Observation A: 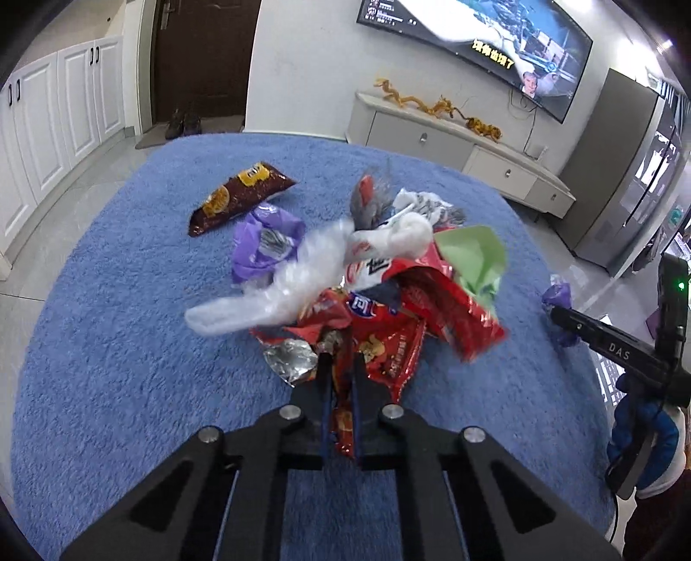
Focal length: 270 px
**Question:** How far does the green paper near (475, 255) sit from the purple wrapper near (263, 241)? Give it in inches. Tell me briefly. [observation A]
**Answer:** Roughly 5.8 inches.

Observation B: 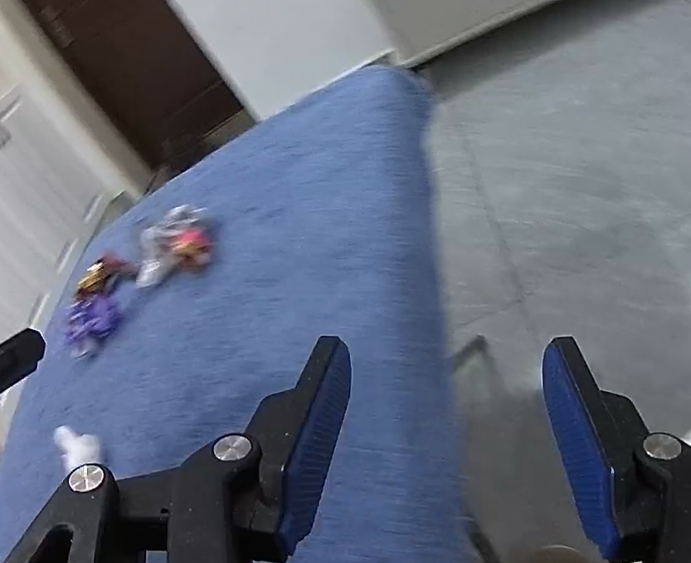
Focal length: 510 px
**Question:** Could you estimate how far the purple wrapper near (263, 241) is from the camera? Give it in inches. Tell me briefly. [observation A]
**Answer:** I'd say 6.2 inches.

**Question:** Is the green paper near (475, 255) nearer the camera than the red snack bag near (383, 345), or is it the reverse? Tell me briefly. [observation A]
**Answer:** The red snack bag sits closer.

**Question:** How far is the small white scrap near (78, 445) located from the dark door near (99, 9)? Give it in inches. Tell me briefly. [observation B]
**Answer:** Looks like 96.8 inches.

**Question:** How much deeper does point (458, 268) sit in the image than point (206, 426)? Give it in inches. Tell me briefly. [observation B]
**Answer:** Something like 24.9 inches.

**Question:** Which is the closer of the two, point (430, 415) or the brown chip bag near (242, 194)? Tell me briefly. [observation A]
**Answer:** Looks like point (430, 415).

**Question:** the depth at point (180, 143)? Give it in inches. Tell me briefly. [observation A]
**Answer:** Close to 12.3 inches.

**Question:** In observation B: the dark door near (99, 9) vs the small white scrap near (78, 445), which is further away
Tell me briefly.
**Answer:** It's the dark door.

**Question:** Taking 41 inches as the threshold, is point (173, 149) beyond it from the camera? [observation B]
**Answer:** Yes

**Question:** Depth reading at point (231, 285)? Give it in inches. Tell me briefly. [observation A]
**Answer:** The depth is 7.2 inches.

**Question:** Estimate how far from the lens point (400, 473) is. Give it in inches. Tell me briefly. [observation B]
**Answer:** About 9.4 inches.

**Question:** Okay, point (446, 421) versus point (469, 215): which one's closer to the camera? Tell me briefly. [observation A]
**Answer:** That would be point (446, 421).

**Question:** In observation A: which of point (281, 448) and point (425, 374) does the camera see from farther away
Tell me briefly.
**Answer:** Point (425, 374).

